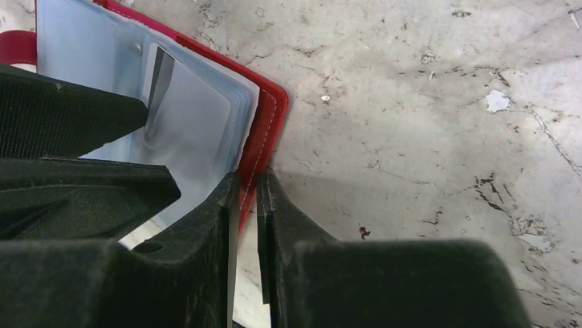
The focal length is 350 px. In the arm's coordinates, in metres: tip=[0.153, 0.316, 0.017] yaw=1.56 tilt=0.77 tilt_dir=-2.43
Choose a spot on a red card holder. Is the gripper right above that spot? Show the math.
Red card holder: at (11, 47)
Where the gripper would land: (257, 175)
Gap right in the picture: about -0.147 m
Gap up in the picture: about 0.051 m
Picture right, in the arm's axes = (cos(yaw), sin(yaw)) = (cos(1.56), sin(1.56)) = (0.011, 1.000)
Picture up, in the arm's axes = (-sin(yaw), cos(yaw)) = (-1.000, 0.011)
Move = gap right * picture right + gap up * picture up = -0.147 * (0.011, 1.000) + 0.051 * (-1.000, 0.011) = (-0.053, -0.146) m
Target = tip + move = (0.153, 0.316) + (-0.053, -0.146) = (0.100, 0.170) m
Distance to move = sqrt((-0.053)^2 + (-0.146)^2) = 0.155 m
Lined up (within 0.02 m)? 0.155 >= 0.02, so no
